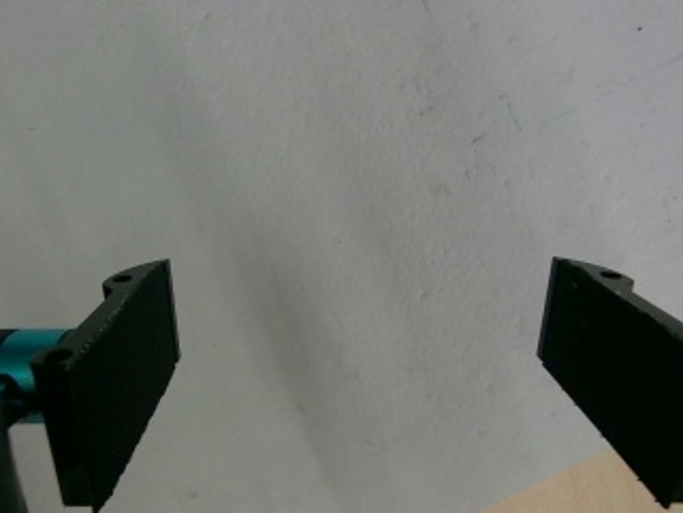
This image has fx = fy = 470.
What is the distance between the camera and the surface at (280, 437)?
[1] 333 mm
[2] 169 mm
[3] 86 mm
[2] 169 mm
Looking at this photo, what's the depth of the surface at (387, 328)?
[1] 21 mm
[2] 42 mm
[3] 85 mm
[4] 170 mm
[4] 170 mm
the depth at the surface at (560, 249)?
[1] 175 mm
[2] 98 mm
[1] 175 mm
